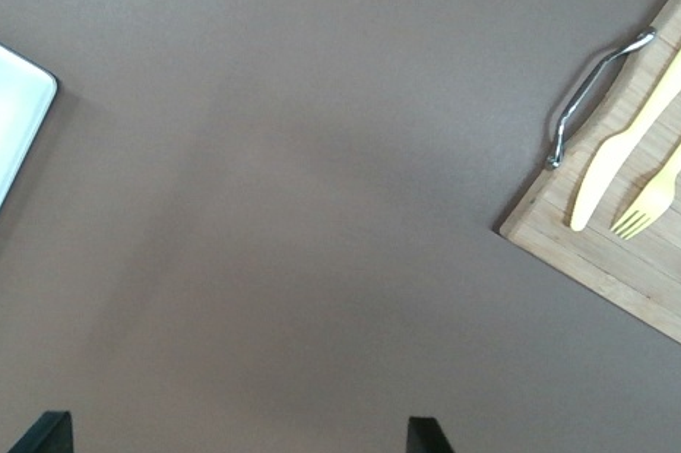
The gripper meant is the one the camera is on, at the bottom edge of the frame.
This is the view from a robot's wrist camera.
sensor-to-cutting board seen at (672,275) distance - 45.0 centimetres
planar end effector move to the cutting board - right by 32.8 centimetres / up by 0.4 centimetres
